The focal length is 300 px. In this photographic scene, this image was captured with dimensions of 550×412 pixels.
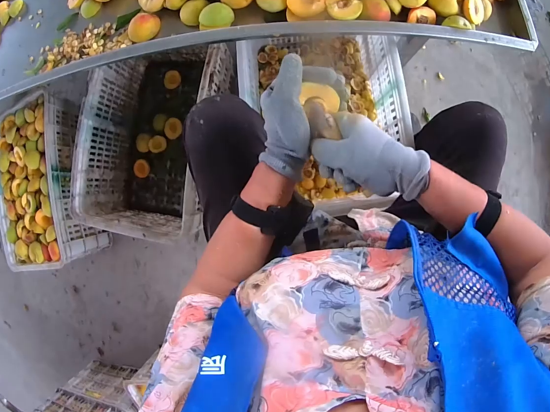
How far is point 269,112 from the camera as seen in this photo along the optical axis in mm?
345

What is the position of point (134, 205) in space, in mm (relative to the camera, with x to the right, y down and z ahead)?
(-460, 9, 915)

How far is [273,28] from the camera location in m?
0.416

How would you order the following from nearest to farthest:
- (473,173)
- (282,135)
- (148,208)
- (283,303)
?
(283,303) → (282,135) → (473,173) → (148,208)

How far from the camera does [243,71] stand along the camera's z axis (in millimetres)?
610

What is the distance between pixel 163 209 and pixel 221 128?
59.5 centimetres

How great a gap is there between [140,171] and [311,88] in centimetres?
73.2

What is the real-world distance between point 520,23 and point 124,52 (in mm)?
820

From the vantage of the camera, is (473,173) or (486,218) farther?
(473,173)

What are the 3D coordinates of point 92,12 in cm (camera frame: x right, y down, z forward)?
(-44.0, -41.3, 49.0)

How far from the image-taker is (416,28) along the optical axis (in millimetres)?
402

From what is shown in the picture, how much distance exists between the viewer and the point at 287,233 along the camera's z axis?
16.45 inches

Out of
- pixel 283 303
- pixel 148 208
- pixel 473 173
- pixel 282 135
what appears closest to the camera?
pixel 283 303

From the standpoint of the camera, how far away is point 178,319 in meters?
0.317

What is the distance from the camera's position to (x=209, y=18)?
17.22 inches

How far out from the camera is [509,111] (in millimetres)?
809

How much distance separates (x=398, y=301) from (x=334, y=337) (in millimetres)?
63

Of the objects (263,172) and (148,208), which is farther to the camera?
(148,208)

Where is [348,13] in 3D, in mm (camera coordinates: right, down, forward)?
(112, -312, 409)

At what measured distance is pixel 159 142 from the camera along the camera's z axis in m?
0.881

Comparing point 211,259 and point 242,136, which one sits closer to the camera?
point 211,259

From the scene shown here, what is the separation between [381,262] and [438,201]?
8.9 centimetres

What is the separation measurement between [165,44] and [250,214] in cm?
32.4
